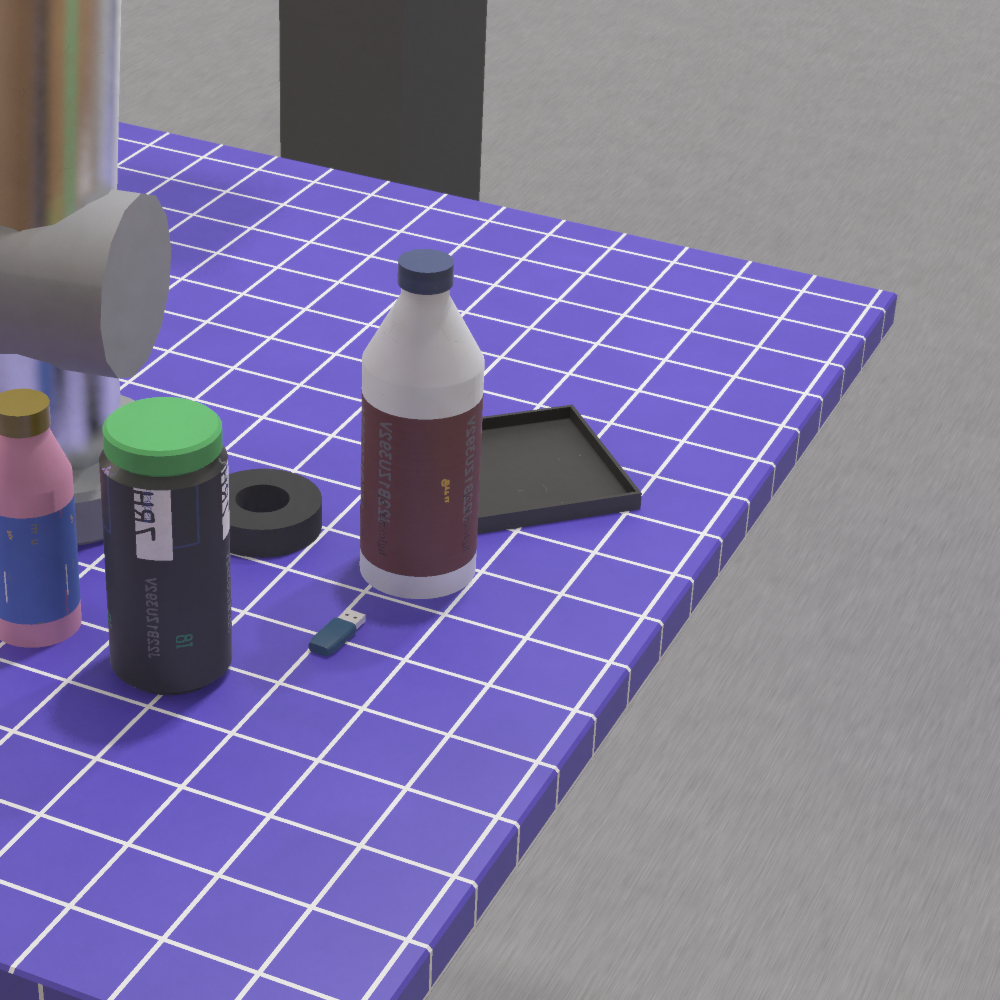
Checking the tray near (547, 471) against the bottle near (35, 527), the farther from the camera turns out to be the tray.
Along the camera's viewing axis, the jar near (166, 545) is 3.8 feet out.
The front-to-back separation from the surface at (34, 529) back to the surface at (228, 141) is 10.0 feet.
The plug near (336, 632) has a depth from the camera of 4.1 feet.
The camera is separated from the surface at (119, 646) by 3.9 feet.
In this image, the depth of the surface at (918, 592) is roughly 9.9 feet.
Of the surface at (651, 376) and the surface at (91, 472), the more distant from the viewpoint is the surface at (651, 376).
